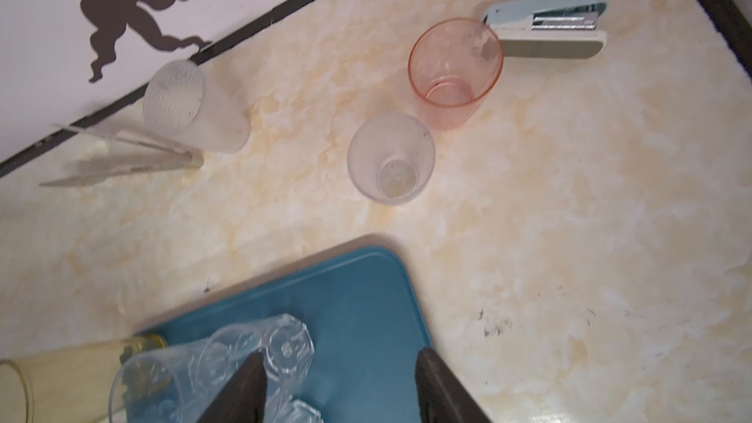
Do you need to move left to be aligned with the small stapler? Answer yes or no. no
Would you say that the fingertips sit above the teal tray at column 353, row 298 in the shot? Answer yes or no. no
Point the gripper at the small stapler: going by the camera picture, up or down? up
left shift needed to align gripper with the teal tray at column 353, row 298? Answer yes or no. no
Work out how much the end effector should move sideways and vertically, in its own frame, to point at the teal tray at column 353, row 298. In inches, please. right by 0.4 inches / down by 5.3 inches
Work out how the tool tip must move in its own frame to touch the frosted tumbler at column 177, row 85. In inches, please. left by 6.9 inches / up by 2.3 inches / forward by 10.1 inches
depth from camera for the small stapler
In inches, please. 10.7 inches
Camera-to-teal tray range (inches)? 12.2 inches
